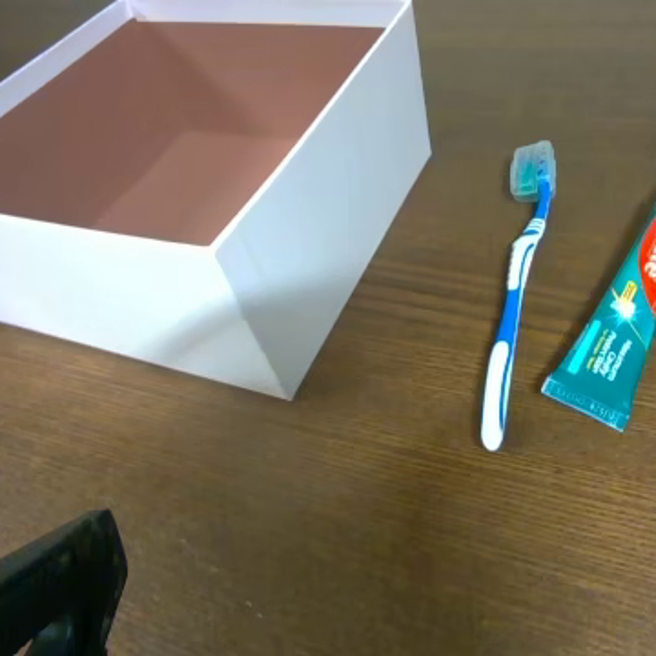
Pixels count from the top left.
1. Are my fingertips within 8 in of the toothbrush located at (534, 164)?
no
